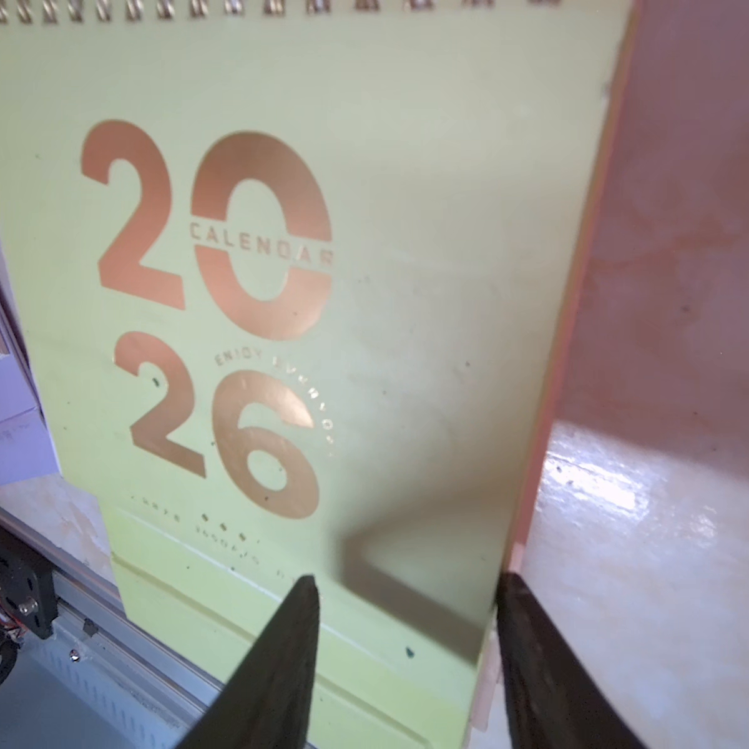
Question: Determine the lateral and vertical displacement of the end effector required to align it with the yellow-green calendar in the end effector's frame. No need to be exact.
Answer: 1 inch to the left and 3 inches up

